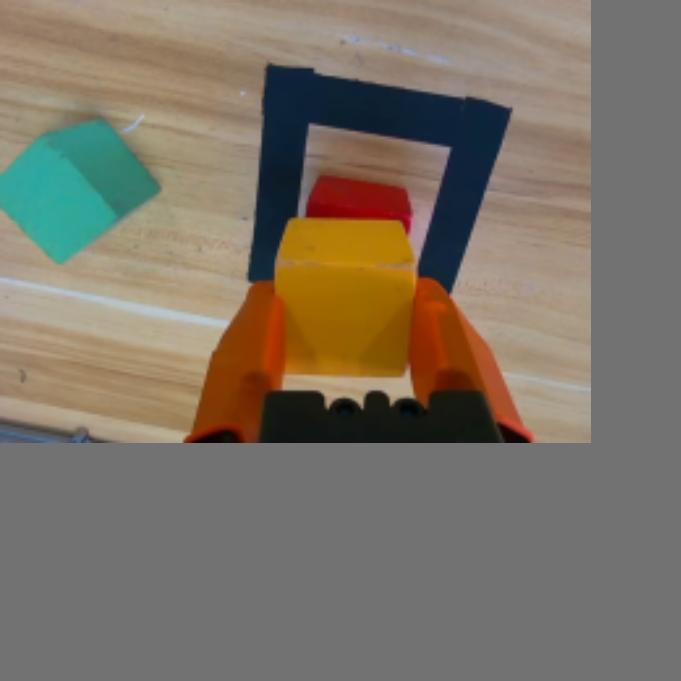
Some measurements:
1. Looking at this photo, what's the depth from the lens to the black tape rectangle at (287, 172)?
around 20.0 centimetres
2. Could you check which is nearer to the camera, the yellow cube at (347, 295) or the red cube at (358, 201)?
the yellow cube
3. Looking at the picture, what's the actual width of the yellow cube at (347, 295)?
around 4.0 centimetres
